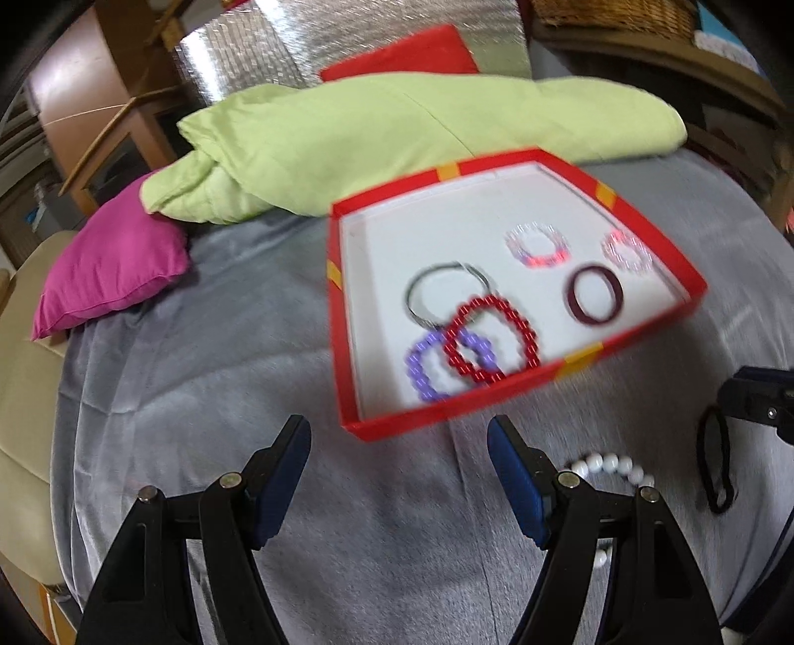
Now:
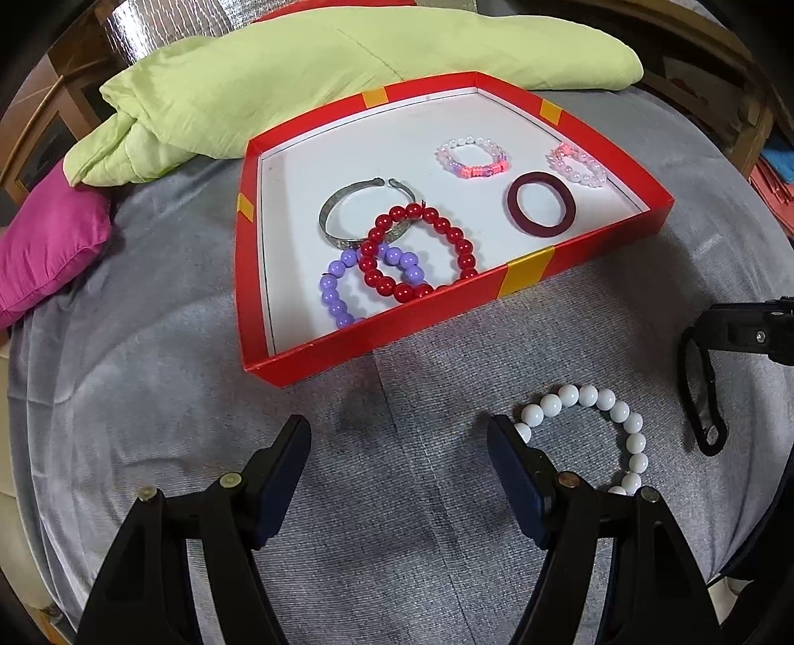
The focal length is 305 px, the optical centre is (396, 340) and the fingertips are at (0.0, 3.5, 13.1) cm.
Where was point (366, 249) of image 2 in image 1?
[449, 333]
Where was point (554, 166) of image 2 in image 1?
[607, 254]
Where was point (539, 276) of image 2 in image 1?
[589, 364]
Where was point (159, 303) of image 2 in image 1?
[242, 348]
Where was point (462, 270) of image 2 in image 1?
[527, 358]
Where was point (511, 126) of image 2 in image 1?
[571, 208]
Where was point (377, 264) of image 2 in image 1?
[457, 347]
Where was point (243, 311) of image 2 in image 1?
[340, 376]
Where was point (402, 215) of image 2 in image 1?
[480, 305]
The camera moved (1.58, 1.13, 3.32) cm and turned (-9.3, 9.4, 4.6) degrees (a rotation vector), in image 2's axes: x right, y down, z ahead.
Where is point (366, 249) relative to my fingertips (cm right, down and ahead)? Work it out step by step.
In image 1: (449, 333)
Lens distortion: too large to triangulate
Estimated depth ≈ 15.2 cm
Right of the camera ≈ -1.6 cm
Down from the camera ≈ -4.7 cm
From the fingertips = (right, down, depth) - fingertips = (-1.6, -4.7, 15.2) - (0.0, 3.5, 13.1) = (-1.6, -8.2, 2.1) cm
Would closing now pinch that exact spot? no
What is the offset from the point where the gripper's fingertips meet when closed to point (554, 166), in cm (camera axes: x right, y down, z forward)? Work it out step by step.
In image 1: (607, 254)
Lens distortion: too large to triangulate
Estimated depth ≈ 17.2 cm
Right of the camera ≈ 11.3 cm
Down from the camera ≈ -12.6 cm
From the fingertips = (right, down, depth) - fingertips = (11.3, -12.6, 17.2) - (0.0, 3.5, 13.1) = (11.3, -16.1, 4.1) cm
Would closing now pinch that exact spot? no
